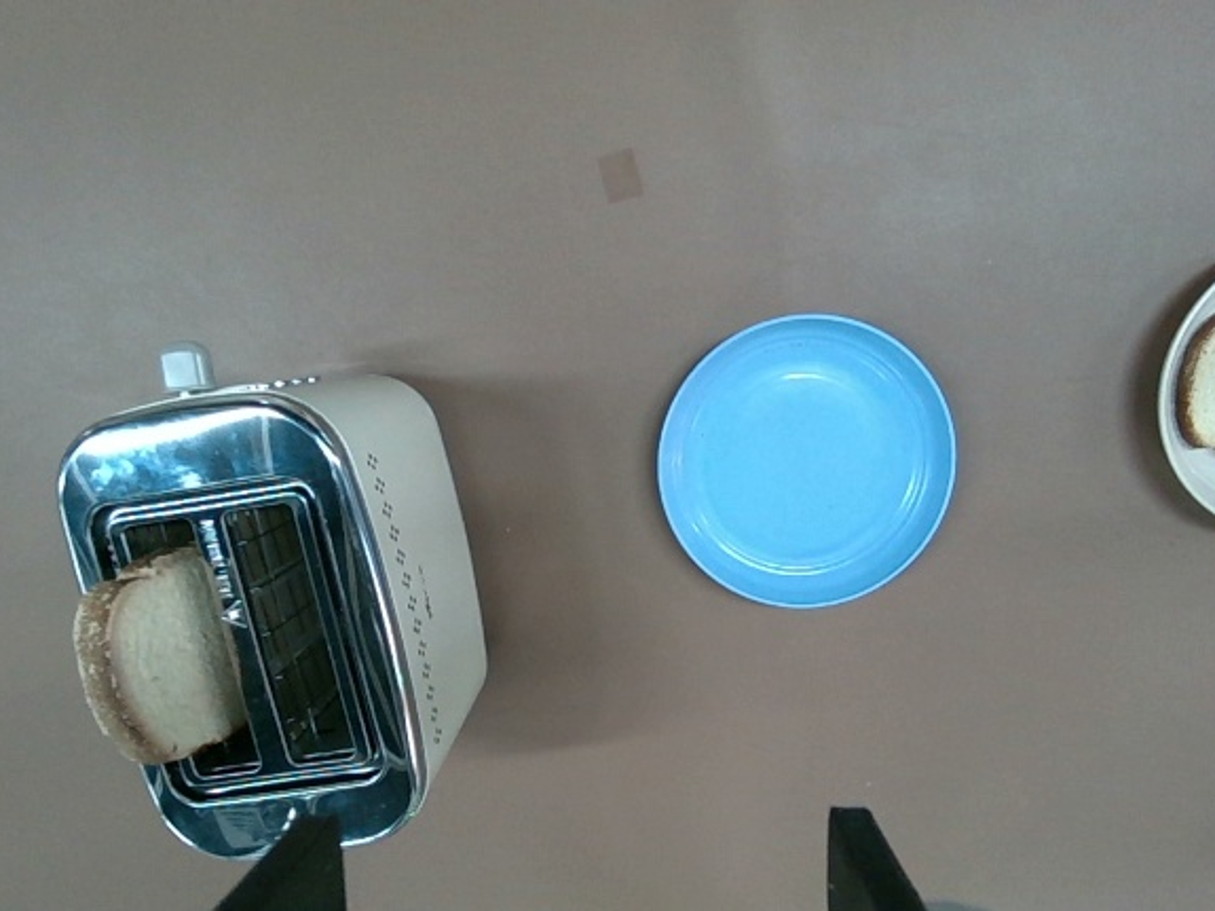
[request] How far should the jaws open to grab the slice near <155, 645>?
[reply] ~6.9 cm.
